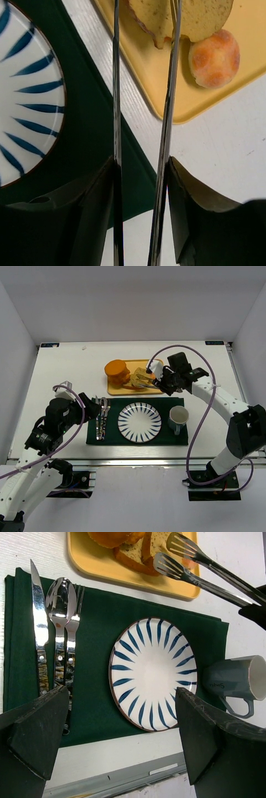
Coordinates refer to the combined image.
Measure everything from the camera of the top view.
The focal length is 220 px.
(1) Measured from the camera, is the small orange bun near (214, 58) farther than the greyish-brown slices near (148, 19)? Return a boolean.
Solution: True
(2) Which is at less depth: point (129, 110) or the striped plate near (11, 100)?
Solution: That would be the striped plate near (11, 100).
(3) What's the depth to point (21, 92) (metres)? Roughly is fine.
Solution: Somewhere near 0.23 metres.
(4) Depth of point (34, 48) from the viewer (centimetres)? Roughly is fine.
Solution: Roughly 22 centimetres from the viewpoint.
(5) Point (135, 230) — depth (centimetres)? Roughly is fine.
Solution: It's about 31 centimetres away.
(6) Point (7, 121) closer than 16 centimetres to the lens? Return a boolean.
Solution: False
